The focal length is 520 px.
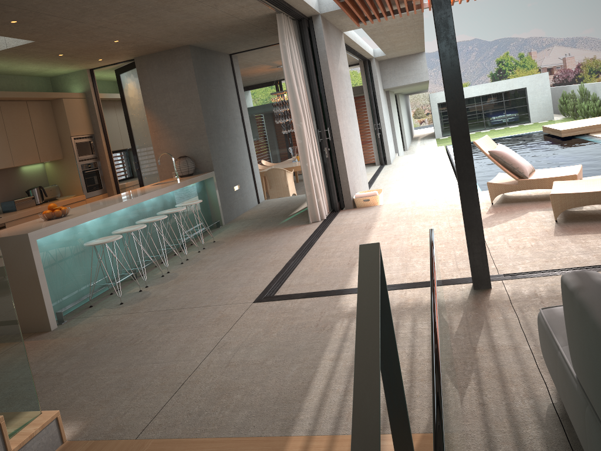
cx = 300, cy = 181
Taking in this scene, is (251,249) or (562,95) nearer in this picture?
(251,249)

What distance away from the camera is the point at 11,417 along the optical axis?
8.31ft

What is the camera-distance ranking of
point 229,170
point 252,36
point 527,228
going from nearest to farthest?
point 527,228
point 252,36
point 229,170

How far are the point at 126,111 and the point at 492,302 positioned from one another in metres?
7.58

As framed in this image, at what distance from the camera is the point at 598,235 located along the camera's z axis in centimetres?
457

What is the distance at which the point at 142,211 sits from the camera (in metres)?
6.60

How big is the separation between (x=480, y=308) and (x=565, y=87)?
104ft

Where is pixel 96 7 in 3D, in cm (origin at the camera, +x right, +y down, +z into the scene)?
(-210, -179, 534)

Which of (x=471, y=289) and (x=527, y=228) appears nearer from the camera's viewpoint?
(x=471, y=289)

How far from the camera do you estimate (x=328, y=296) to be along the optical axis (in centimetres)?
422

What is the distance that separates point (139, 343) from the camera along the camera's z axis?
12.9 feet

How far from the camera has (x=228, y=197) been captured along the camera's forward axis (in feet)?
29.1

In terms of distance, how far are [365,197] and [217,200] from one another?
2.41 metres

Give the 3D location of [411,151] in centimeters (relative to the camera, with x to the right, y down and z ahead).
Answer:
(549, -149, 2572)

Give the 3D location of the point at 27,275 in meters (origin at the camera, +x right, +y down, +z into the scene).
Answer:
(-2.41, 0.82, 4.59)

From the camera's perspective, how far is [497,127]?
31.3 m

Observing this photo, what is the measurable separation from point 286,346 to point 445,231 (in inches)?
112

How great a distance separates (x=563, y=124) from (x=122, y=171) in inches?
519

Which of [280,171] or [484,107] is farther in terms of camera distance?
[484,107]

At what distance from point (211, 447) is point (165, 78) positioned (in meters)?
6.89

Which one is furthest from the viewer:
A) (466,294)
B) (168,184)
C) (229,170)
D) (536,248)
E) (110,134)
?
(110,134)

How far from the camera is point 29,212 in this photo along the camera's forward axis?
7234 mm

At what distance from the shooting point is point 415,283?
13.6ft
